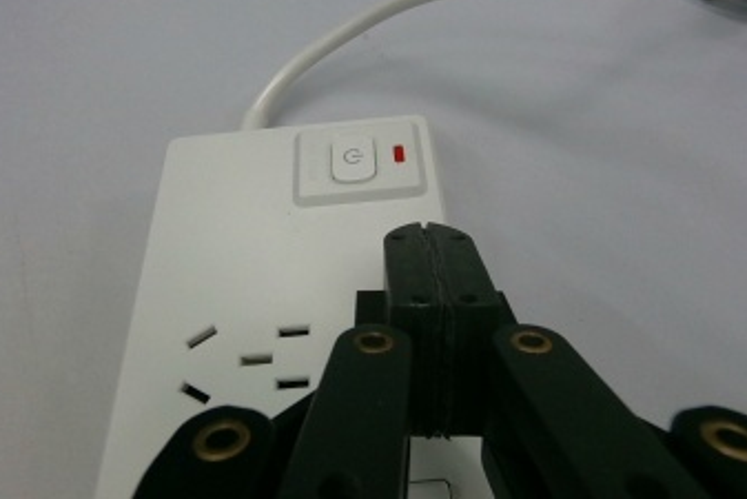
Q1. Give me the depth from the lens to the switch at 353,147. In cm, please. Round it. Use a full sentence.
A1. The switch at 353,147 has a depth from the camera of 15 cm.

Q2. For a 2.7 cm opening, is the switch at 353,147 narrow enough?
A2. yep

